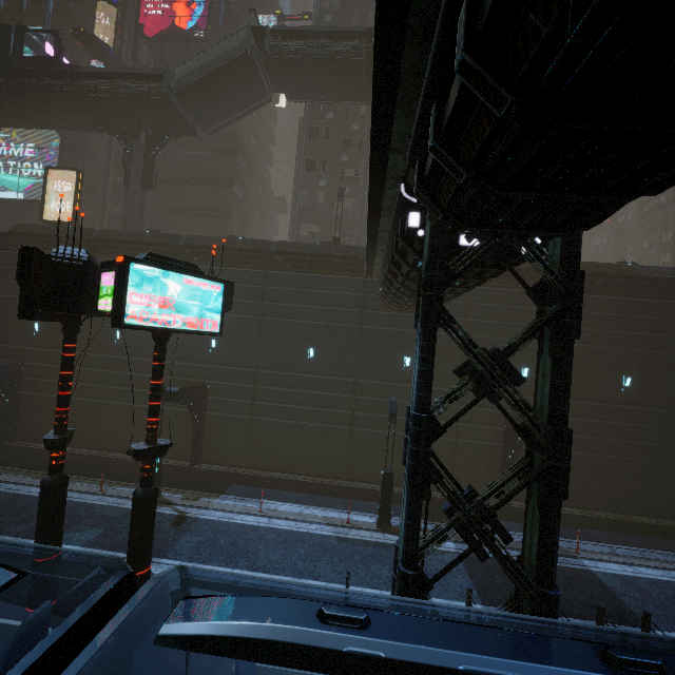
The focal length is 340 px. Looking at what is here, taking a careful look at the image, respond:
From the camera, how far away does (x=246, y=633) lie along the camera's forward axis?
325 centimetres

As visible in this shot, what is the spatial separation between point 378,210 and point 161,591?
9.96 m

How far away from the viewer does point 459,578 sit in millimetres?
12000

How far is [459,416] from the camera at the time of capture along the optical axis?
6.56m

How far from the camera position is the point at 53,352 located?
835 inches

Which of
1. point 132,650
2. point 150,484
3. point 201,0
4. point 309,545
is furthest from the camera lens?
point 201,0

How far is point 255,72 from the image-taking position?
2364 cm

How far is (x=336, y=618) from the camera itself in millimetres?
3350

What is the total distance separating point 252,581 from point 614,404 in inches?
801

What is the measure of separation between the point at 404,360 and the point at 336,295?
5482 mm

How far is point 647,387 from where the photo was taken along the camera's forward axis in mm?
18750

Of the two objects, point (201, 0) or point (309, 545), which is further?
point (201, 0)

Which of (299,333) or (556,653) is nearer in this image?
(556,653)

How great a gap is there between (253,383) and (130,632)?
16.8 meters

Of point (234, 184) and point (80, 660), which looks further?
point (234, 184)

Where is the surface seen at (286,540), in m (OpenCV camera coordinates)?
(-2.02, 8.02, 13.34)

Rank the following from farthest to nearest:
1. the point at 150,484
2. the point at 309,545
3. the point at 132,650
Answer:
1. the point at 309,545
2. the point at 150,484
3. the point at 132,650

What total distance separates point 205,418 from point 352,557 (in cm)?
1192

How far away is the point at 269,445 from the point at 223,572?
910 cm

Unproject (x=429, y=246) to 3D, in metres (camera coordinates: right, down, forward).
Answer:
(1.85, -1.82, 6.75)

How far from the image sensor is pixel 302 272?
2058 centimetres

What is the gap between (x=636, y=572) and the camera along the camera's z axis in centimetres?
1334

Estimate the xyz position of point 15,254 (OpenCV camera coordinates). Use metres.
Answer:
(-20.59, -5.29, 21.56)
